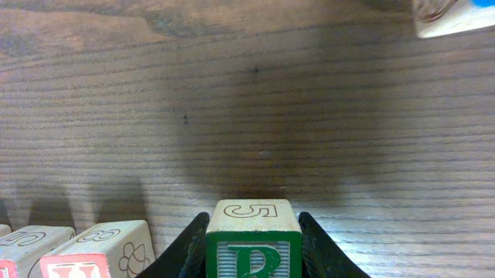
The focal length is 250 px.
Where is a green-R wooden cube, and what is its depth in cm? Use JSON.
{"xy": [253, 231], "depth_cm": 7.5}
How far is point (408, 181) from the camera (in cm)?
10.3
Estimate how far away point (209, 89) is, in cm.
11.1
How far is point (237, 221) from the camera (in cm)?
8.2
